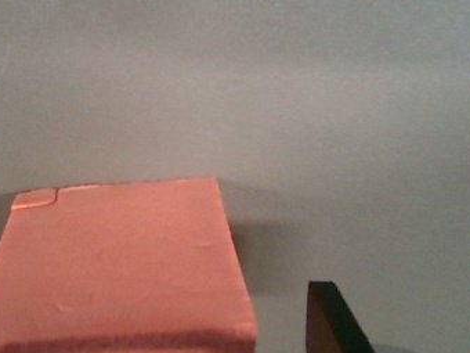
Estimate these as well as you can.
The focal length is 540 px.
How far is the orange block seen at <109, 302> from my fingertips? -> About 5.8 centimetres straight-line.
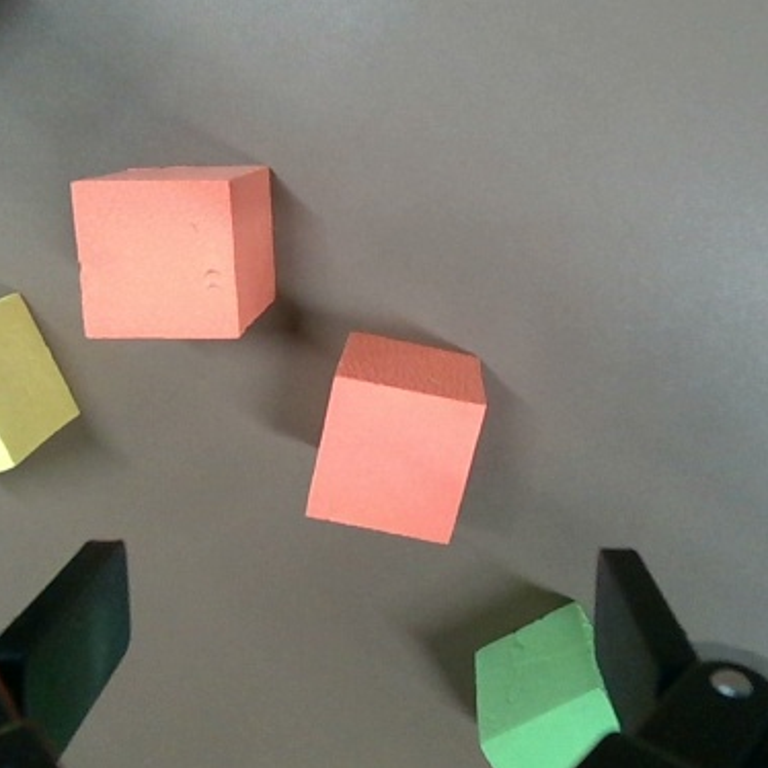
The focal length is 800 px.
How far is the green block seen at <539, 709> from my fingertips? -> About 22.1 centimetres straight-line.
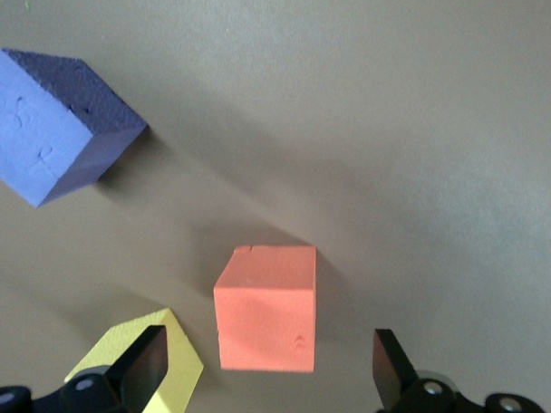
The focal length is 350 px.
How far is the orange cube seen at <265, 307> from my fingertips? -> About 4.5 centimetres straight-line.
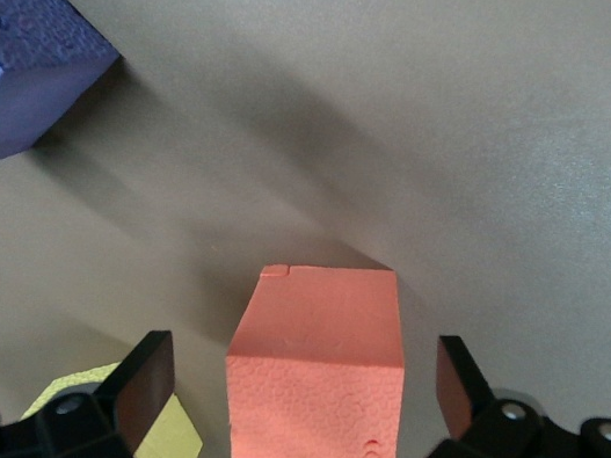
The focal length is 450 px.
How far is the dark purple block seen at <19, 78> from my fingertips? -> About 12.9 centimetres straight-line.
